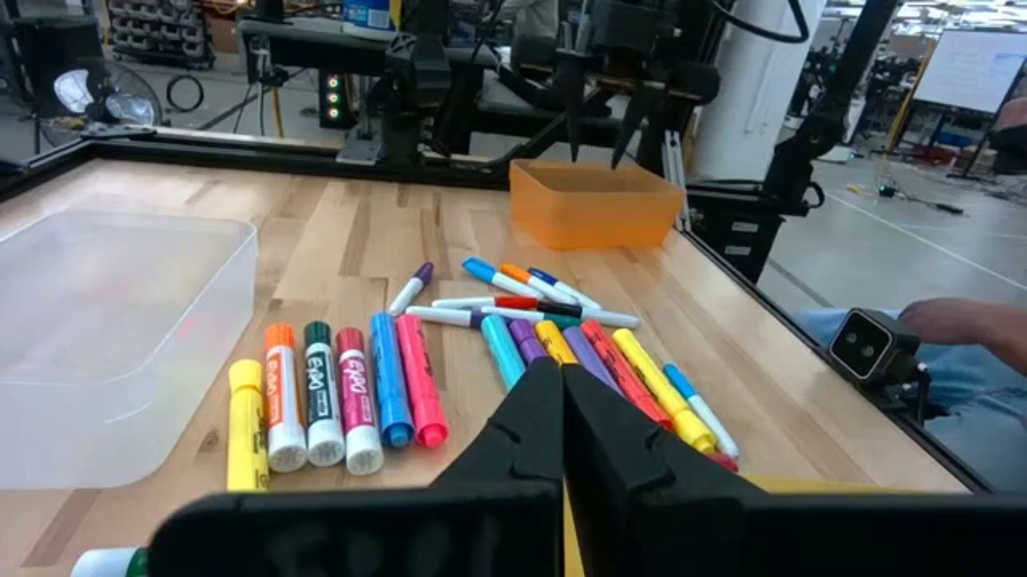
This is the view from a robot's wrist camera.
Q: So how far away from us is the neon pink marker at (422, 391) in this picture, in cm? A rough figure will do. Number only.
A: 31
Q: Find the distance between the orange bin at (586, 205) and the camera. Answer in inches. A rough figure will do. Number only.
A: 23
